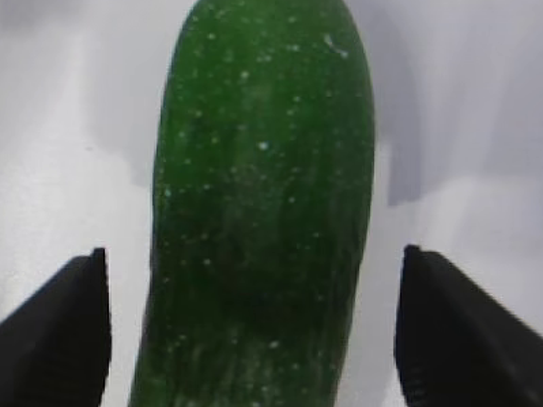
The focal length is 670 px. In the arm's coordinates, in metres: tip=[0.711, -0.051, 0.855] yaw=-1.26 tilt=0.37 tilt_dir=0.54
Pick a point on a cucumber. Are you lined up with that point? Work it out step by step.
Cucumber: at (260, 252)
Spot straight below the gripper: (249, 299)
Gap right in the picture ≈ 0.002 m
Gap up in the picture ≈ 0.009 m
Picture right, in the arm's axes = (cos(yaw), sin(yaw)) = (cos(-1.26), sin(-1.26)) = (0.306, -0.952)
Picture up, in the arm's axes = (-sin(yaw), cos(yaw)) = (0.952, 0.306)
Move = gap right × picture right + gap up × picture up = 0.002 × (0.306, -0.952) + 0.009 × (0.952, 0.306) = (0.009, 0.001) m
New position = tip + move = (0.711, -0.051) + (0.009, 0.001) = (0.720, -0.050) m
Distance to move = √(0.009² + 0.001²) = 0.009 m
Lined up (within 0.02 m)? 0.009 < 0.02, so yes
